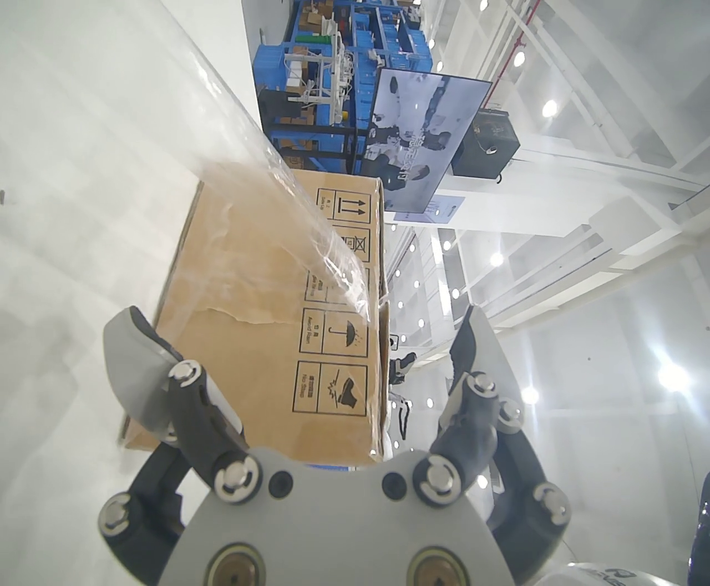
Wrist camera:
Euclidean the box located at (265, 332)–point (505, 135):
12.4ft
real distance point (345, 558) to point (428, 30):
22.2ft
the box located at (265, 332) depth from viewpoint:
0.6ft
farther-by point (543, 294) vs point (345, 558):
13.0ft
point (530, 122) depth from viewpoint:
12.8ft
estimated depth of point (82, 158):
0.4ft
distance point (543, 294) to point (310, 51):
15.7ft
